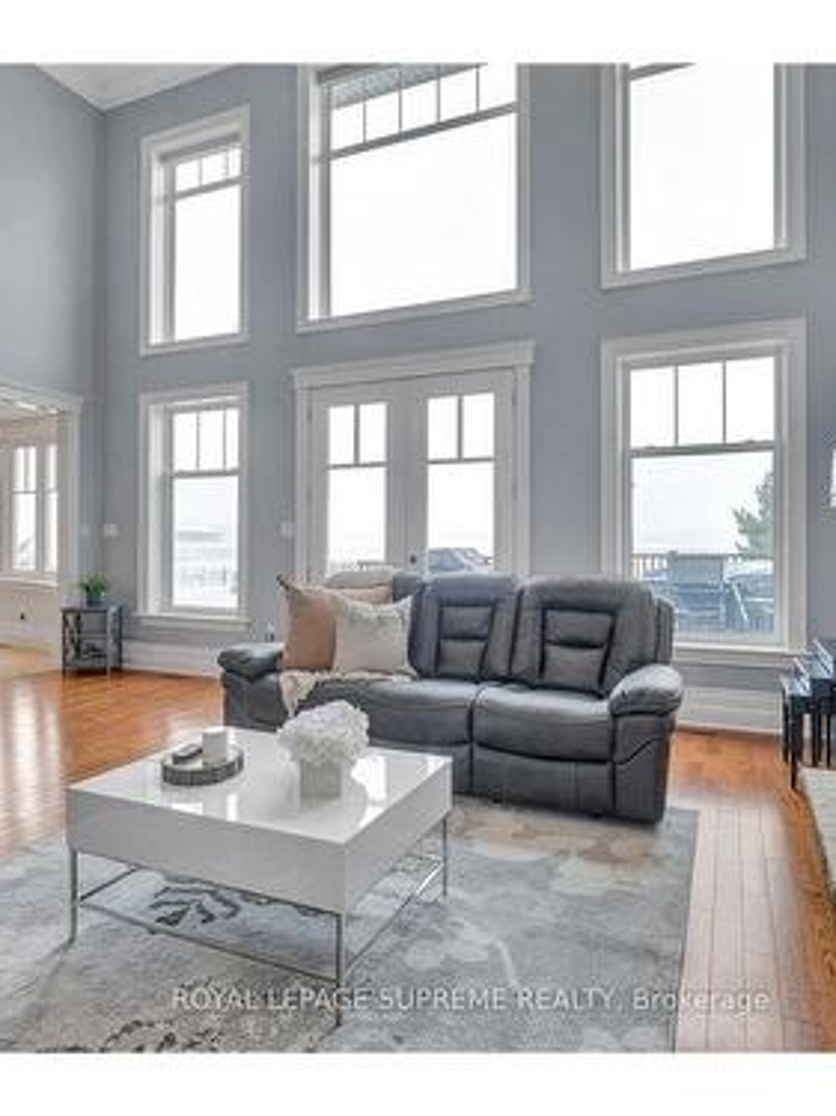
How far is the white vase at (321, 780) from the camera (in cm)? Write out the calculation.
Edge pixels: (298, 781), (346, 781)
Actual span ≈ 11.8 cm
Apparent span = 346 - 298 = 48 px
Focal length ≈ 690 px
Depth = focal length * actual span / apparent span = 690 * 11.8 / 48 = 169.6 cm
